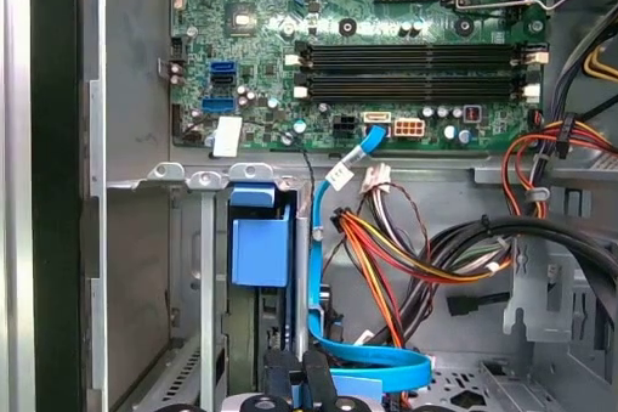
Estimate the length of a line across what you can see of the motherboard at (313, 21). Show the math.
Physical size ≈ 24.6 cm
Endpoints: (171, 21), (546, 21)
Apparent size = 546 - 171 = 375 px
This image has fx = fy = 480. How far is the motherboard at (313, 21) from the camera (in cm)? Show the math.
Depth = focal length · physical size / apparent size = 480 · 24.6 / 375 = 31.5 cm
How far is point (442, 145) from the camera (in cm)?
31.5
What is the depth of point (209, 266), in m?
0.195
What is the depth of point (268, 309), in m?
0.196
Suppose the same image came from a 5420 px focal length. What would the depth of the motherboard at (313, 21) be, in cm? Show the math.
Depth = focal length · physical size / apparent size = 5420 · 24.6 / 375 = 355.6 cm
